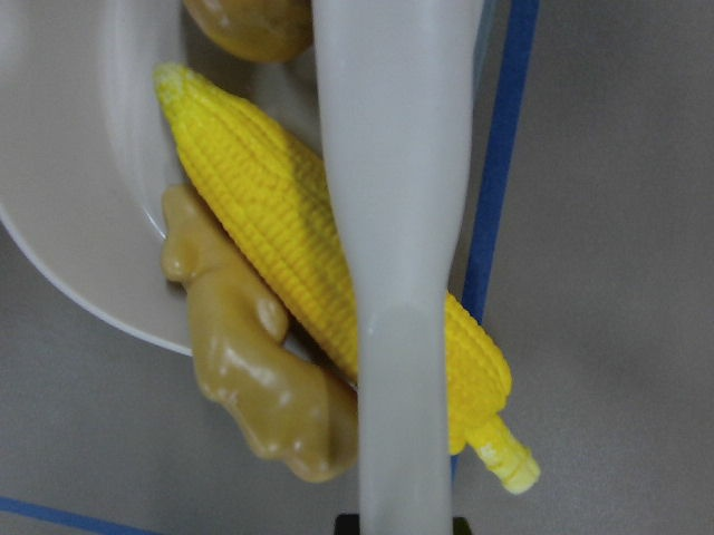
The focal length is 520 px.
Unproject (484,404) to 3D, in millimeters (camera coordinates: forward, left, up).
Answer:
(181, -44, -49)

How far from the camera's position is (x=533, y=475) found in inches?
7.52

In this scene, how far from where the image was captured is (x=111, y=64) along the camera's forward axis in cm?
22.1

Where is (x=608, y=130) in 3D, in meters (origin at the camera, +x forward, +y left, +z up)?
(0.195, -0.095, 0.051)

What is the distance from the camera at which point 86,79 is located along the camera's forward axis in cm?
21.8

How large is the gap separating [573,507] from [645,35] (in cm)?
20.3

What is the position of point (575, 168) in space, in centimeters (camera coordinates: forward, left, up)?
(20.1, -8.4, 3.8)

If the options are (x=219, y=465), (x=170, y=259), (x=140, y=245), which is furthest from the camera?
(x=219, y=465)

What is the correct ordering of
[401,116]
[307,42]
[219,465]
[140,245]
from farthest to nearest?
1. [219,465]
2. [140,245]
3. [307,42]
4. [401,116]

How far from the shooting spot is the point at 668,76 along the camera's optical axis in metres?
0.187

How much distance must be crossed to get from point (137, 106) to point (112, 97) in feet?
0.039

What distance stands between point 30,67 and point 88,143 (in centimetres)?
3.5

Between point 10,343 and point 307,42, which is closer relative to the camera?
point 307,42

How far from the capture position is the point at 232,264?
19.9cm

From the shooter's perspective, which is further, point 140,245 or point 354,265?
point 140,245

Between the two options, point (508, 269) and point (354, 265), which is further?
point (508, 269)

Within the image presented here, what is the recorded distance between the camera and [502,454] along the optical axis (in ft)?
0.614

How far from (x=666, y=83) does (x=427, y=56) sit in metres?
0.118

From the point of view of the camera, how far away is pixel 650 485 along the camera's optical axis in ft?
0.754

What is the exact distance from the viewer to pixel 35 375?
27.4 cm

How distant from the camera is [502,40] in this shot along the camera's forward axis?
7.63 inches

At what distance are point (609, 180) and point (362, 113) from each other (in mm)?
123

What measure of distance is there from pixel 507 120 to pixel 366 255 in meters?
0.107
